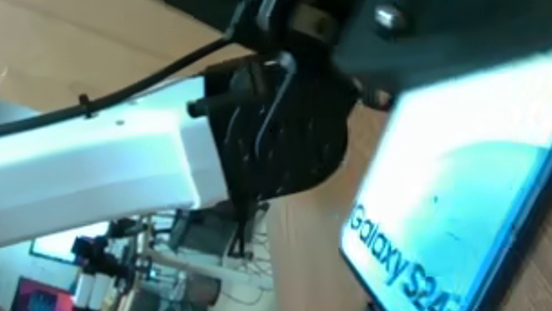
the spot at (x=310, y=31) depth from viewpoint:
198 mm
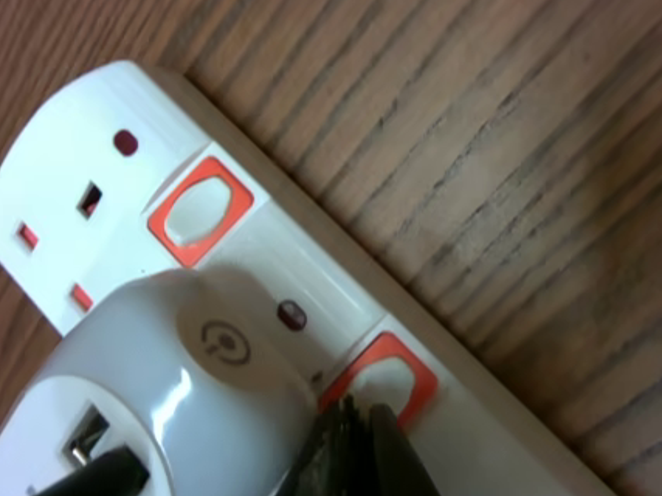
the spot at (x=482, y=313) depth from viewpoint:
113 mm
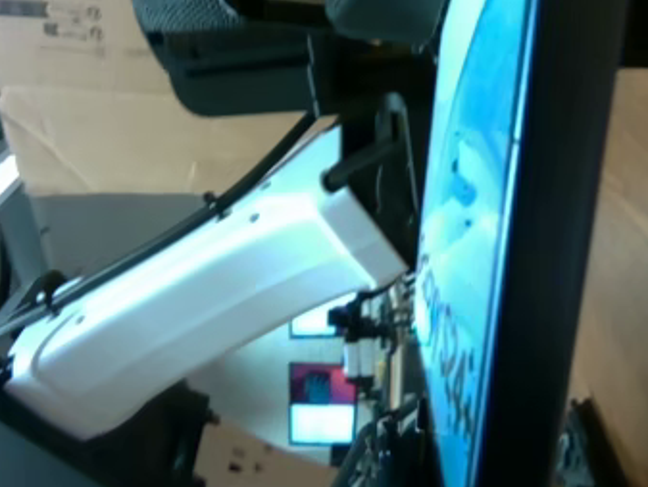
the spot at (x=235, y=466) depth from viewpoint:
381 mm
